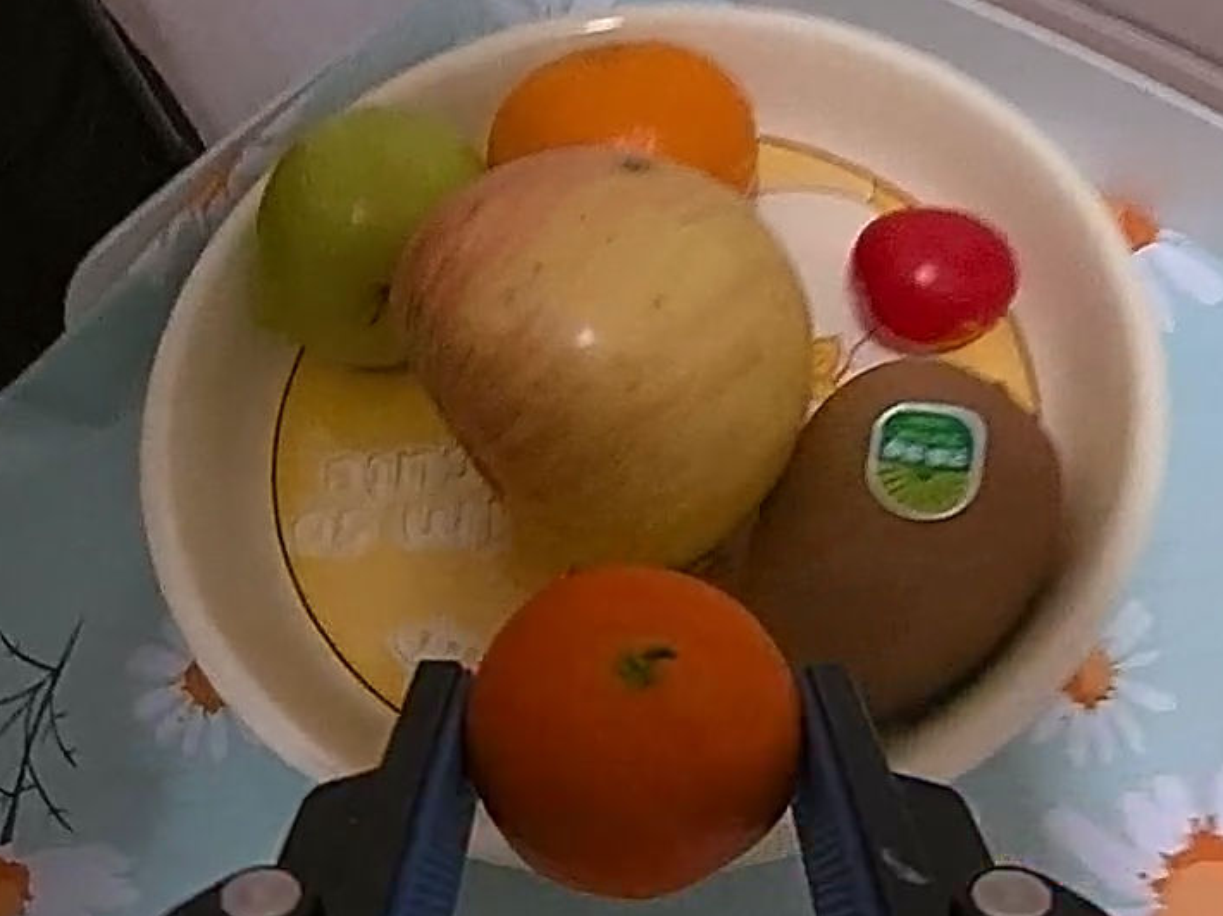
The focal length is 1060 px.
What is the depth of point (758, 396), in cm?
15.6
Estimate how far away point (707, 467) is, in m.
0.15
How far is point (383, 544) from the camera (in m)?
0.21
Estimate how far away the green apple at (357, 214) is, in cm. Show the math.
Physical span ≈ 5.2 cm
Opposite edges: (303, 345), (401, 109)
Apparent span = √((401 - 303)² + (345 - 109)²) = 256 px
Distance from the camera = focal length · physical span / apparent span = 1060 · 5.2 / 256 = 21.5 cm
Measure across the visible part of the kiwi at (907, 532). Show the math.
Physical span ≈ 4.6 cm
Opposite edges: (793, 453), (1023, 613)
Apparent span = √((1023 - 793)² + (613 - 453)²) = 280 px
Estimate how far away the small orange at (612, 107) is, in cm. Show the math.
Physical span ≈ 5.3 cm
Opposite edges: (508, 96), (754, 122)
Apparent span = √((754 - 508)² + (122 - 96)²) = 247 px
Distance from the camera = focal length · physical span / apparent span = 1060 · 5.3 / 247 = 22.7 cm
